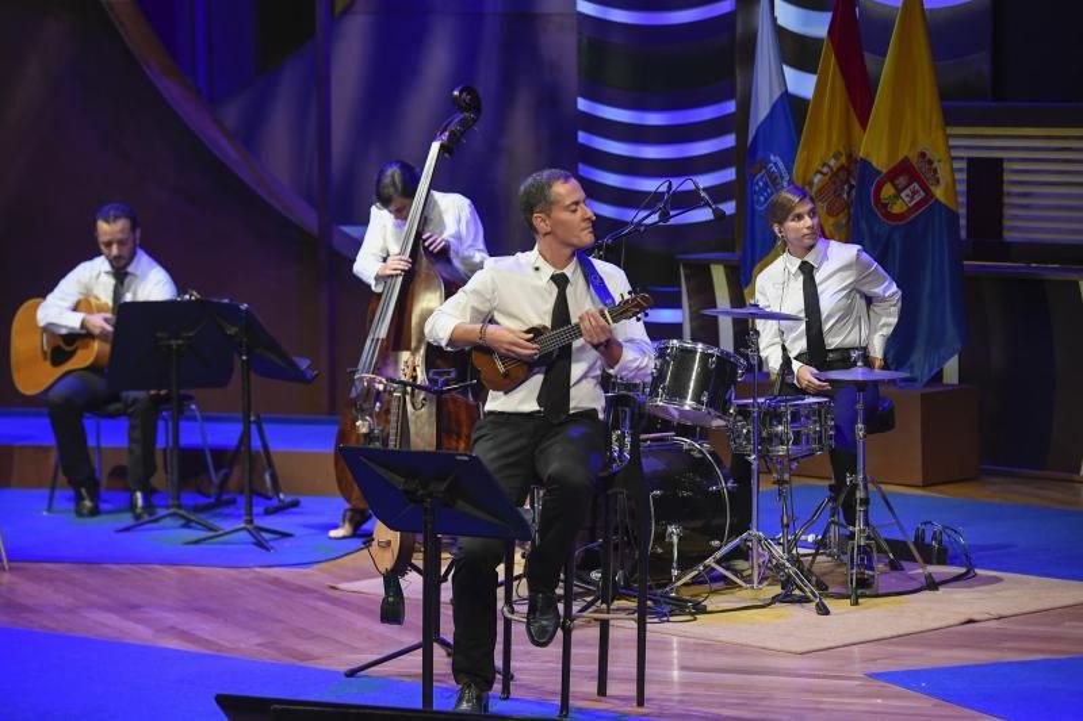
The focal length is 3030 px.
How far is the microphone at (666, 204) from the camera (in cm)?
1044.1
